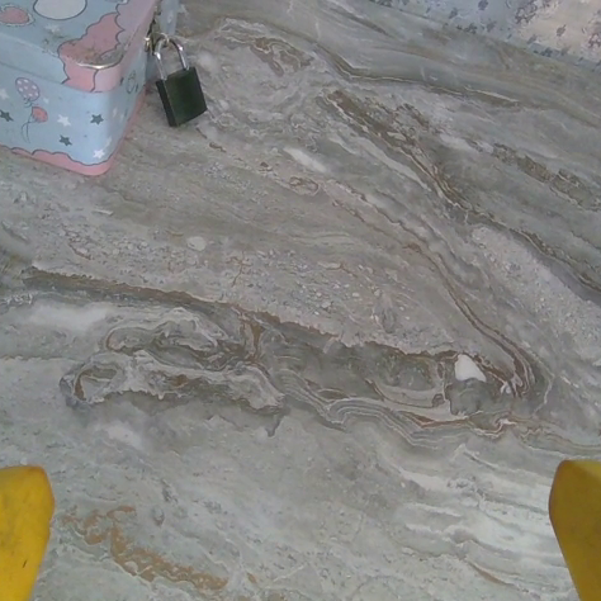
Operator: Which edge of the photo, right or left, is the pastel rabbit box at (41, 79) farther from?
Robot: right
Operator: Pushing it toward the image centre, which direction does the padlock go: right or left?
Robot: right
